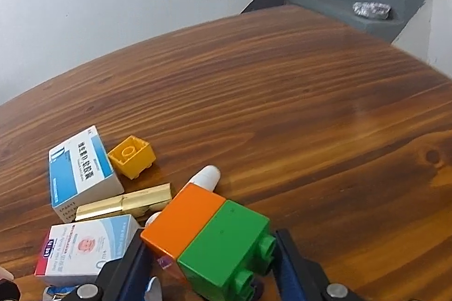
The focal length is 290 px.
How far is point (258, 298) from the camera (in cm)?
14.5
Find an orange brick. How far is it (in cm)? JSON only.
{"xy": [192, 208], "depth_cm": 10.8}
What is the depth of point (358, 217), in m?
0.170
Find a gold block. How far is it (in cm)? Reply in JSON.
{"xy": [135, 203], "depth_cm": 19.9}
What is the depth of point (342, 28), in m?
0.448
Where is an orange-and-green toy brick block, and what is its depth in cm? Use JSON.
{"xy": [215, 243], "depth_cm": 9.6}
